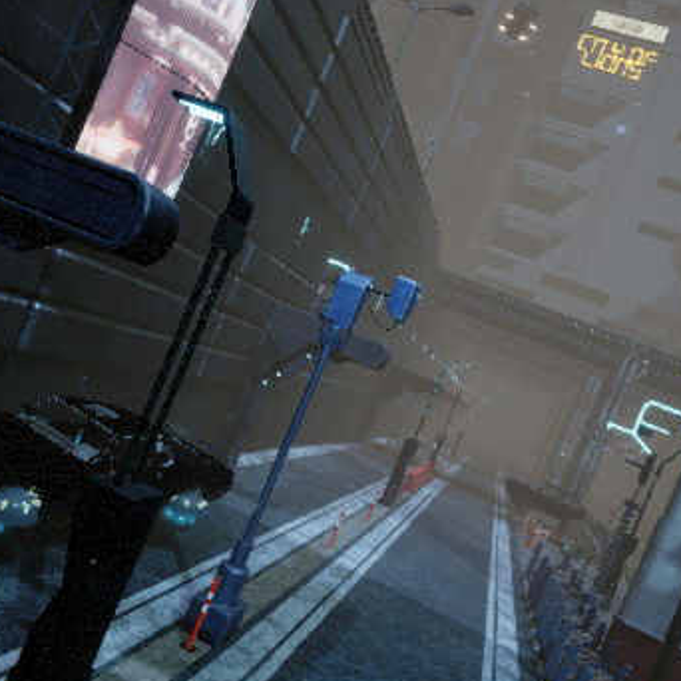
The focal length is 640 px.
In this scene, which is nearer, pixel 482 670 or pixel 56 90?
pixel 56 90

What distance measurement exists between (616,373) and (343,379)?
785 inches

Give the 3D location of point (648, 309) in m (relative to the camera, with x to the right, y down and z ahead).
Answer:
(37.37, -3.55, 76.76)

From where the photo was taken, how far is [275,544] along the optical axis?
520 inches

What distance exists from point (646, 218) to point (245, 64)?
252ft

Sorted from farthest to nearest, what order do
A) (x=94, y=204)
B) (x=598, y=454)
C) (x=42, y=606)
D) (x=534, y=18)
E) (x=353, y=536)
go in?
(x=534, y=18) > (x=598, y=454) > (x=353, y=536) > (x=42, y=606) > (x=94, y=204)

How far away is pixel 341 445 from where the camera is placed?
3268 cm

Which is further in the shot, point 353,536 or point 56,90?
point 353,536

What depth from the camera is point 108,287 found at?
11.4 m

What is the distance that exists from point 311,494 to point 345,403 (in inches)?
505

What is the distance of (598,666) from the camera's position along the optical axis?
11.3 m

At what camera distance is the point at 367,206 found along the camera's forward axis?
2267 centimetres

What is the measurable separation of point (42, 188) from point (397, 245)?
23.2m

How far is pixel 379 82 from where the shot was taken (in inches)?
812

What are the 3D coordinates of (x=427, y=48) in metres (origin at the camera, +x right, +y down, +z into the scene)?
(9.55, -31.61, 71.35)

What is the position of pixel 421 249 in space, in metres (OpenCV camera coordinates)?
(4.23, -4.61, 33.37)

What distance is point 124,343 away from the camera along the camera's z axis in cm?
1246

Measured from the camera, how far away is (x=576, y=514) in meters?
29.4

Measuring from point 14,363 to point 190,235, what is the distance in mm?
4362

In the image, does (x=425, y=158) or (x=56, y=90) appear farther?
(x=425, y=158)

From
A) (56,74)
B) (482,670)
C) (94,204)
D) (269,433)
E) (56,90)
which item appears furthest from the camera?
(269,433)

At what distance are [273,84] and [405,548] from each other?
1207 cm

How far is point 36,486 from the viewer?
25.8 ft
